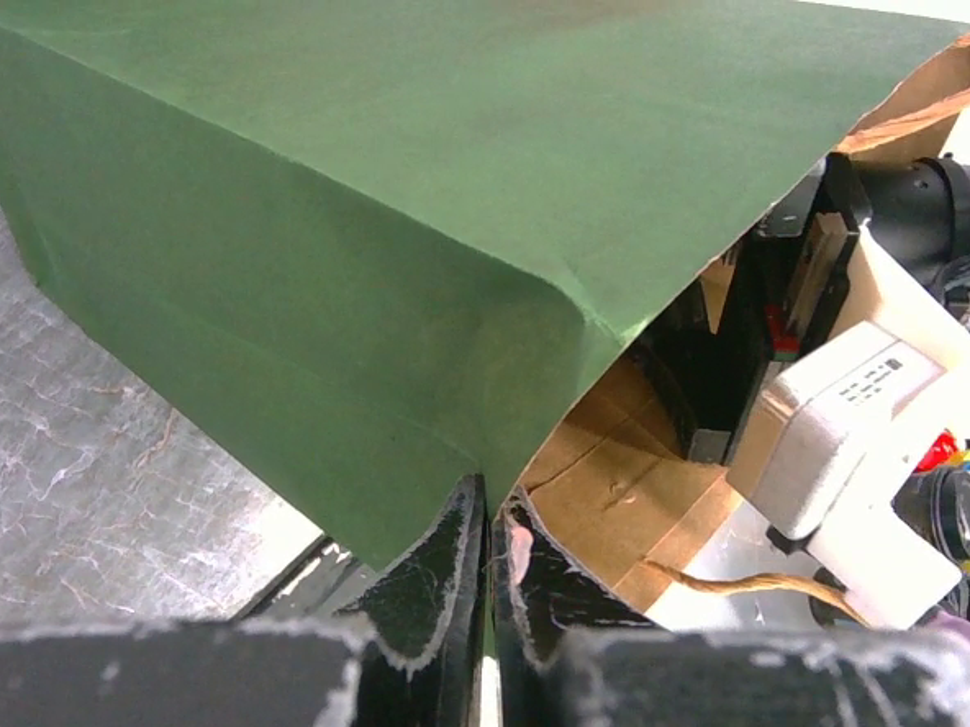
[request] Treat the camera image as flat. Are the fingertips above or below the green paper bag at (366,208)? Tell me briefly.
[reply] In the camera image, the fingertips are below the green paper bag at (366,208).
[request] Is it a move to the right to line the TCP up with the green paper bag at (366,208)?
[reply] No.
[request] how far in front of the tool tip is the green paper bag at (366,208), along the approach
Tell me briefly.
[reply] 1.0 inches ahead.
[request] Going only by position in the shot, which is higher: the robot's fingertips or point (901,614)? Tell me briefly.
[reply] In the shot, the robot's fingertips appear higher than point (901,614).
